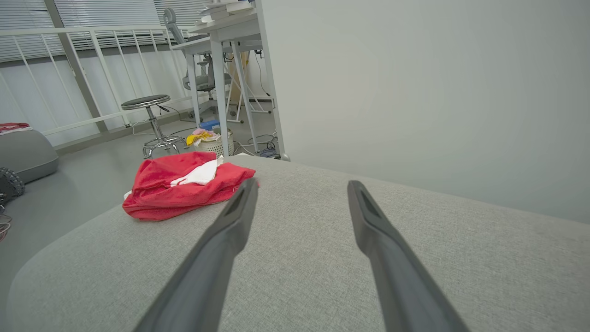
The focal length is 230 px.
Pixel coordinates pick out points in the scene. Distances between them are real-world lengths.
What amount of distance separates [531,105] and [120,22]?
10.773ft

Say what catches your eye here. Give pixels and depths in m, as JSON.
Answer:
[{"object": "garment", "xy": [179, 189], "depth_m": 0.364}]

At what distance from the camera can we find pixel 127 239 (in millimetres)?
350

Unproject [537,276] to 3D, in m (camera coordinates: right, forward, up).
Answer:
(0.238, 0.206, -0.109)

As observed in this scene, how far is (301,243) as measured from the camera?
284 millimetres

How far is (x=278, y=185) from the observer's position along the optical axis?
42.9 centimetres

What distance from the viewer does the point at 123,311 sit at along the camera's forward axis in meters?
0.242

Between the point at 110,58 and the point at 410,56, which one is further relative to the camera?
the point at 110,58

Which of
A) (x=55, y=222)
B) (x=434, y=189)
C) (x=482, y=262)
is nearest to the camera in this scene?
(x=482, y=262)

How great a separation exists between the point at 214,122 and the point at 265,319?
1745 mm

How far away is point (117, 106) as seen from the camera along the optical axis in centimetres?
252.5

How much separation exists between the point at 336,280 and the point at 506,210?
27.4cm

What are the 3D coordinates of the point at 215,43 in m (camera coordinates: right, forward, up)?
(-0.378, 1.092, 0.593)

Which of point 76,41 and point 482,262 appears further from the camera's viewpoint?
point 76,41

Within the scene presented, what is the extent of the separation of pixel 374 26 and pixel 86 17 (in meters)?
2.923

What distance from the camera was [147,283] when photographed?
0.267m

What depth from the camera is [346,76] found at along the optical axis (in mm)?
596

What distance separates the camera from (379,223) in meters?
0.080
